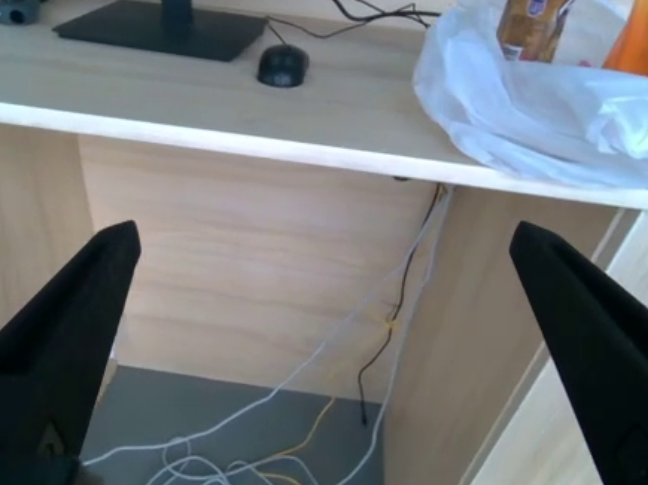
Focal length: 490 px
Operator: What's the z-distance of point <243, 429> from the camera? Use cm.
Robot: 109.7
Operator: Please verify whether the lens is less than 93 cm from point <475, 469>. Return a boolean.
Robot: true
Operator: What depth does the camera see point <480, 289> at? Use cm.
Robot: 71.1
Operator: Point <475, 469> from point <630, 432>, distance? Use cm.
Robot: 65.5
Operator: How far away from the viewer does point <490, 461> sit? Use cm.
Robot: 63.9
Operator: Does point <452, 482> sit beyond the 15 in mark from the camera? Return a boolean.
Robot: true
